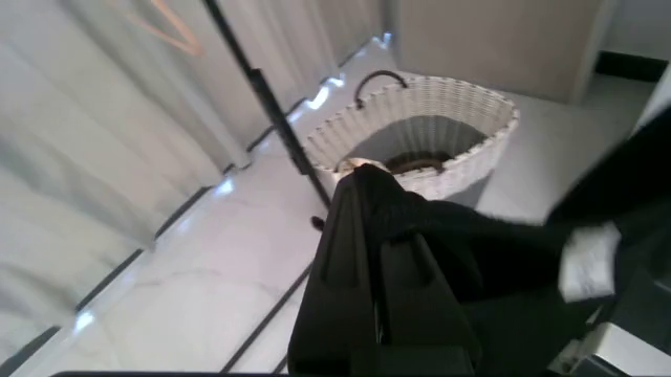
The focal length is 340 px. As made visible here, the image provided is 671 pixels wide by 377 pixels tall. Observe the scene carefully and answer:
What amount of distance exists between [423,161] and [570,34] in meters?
0.665

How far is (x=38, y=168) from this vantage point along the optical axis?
3.643 ft

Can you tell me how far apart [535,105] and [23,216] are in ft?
6.263

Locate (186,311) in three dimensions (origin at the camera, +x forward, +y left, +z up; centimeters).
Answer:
(124.1, 54.1, -44.1)

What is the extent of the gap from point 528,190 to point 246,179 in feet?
3.719

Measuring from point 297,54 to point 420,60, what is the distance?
58.5 centimetres

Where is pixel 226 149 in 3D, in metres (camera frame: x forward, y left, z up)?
(1.492, 0.469, 0.183)

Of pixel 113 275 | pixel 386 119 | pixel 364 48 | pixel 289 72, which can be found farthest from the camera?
pixel 364 48

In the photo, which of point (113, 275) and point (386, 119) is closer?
point (386, 119)

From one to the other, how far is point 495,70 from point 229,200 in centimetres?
126.4

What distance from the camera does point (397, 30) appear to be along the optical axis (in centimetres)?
158.2

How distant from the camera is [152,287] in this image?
4.416 feet

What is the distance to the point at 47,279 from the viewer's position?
128.2cm

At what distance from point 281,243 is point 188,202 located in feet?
1.777

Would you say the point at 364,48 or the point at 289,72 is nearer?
the point at 289,72

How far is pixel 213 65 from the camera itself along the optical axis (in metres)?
1.352

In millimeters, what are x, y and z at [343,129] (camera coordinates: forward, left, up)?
(979, -26, 177)

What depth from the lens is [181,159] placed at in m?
1.459

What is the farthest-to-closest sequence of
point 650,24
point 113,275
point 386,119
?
point 113,275
point 650,24
point 386,119

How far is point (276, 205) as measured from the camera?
4.650 ft

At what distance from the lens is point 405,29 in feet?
5.093

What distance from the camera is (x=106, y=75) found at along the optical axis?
1.131m

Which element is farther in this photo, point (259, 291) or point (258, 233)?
point (258, 233)
